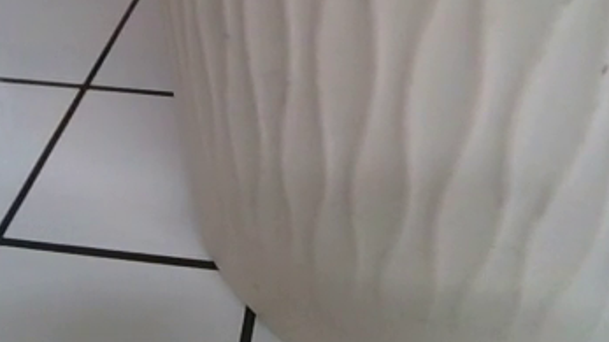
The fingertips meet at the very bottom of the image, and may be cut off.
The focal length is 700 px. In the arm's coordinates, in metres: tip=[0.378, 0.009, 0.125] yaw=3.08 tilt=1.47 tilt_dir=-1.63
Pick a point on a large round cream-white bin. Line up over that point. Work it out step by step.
Large round cream-white bin: pixel (465, 0)
Going straight down, the gripper lands: below the image
Offset right in the image ≈ 0.034 m
Offset up in the image ≈ 0.055 m
Image right, in the arm's axes = (cos(yaw), sin(yaw)) = (cos(3.08), sin(3.08)) = (-0.998, 0.062)
Image up, in the arm's axes = (-sin(yaw), cos(yaw)) = (-0.062, -0.998)
Move = offset right × image right + offset up × image up = 0.034 × (-0.998, 0.062) + 0.055 × (-0.062, -0.998) = (-0.037, -0.053) m
New position = tip + move = (0.378, 0.009) + (-0.037, -0.053) = (0.341, -0.044) m
Distance to move = √((-0.037)² + (-0.053)²) = 0.065 m
Lined up to begin with (within 0.02 m)? 0.065 ≥ 0.02, so no
